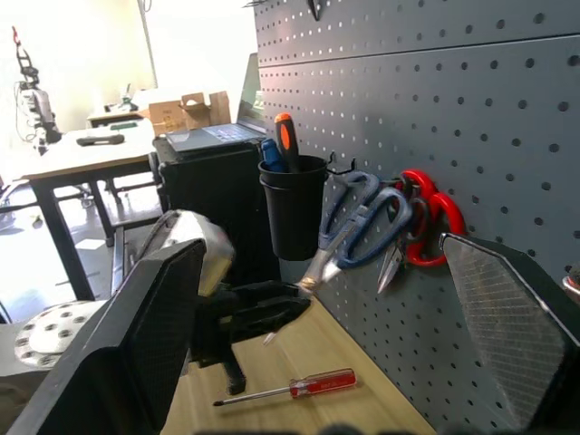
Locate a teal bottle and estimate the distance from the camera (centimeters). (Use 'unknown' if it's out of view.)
unknown

At which pixel can you see a red-handled screwdriver, and how far away, in centimeters? (Use 'unknown' if it's out of view.)
(298, 387), 44 centimeters

